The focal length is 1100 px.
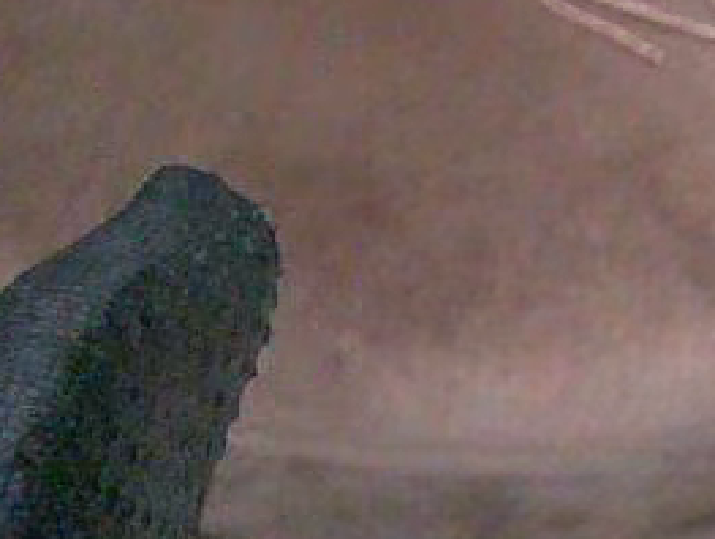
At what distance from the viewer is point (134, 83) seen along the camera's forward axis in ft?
1.655

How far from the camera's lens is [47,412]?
6.9cm

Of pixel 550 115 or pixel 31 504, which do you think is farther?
pixel 550 115

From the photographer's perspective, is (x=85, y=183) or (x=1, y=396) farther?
(x=85, y=183)

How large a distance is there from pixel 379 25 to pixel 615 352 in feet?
0.616

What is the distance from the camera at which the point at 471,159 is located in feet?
1.556

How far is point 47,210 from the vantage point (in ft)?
1.583

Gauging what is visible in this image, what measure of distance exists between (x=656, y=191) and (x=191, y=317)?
0.406 metres

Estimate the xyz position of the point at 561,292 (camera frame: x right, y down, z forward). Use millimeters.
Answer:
(82, 10, 449)

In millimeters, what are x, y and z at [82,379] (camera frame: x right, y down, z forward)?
(-16, 6, 72)

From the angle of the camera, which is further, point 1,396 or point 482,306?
point 482,306

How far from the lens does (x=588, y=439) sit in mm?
450

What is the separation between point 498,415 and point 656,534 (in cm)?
14.6

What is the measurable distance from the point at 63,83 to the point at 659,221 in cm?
26.8

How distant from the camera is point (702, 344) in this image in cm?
44.8

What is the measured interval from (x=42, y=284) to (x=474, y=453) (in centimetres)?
37.9

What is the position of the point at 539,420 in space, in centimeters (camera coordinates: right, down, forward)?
(7.2, 6.0, 44.4)

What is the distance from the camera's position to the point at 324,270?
0.457 metres

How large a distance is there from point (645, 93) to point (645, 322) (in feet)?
0.366

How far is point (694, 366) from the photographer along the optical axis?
17.62 inches

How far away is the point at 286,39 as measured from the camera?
51.1 centimetres
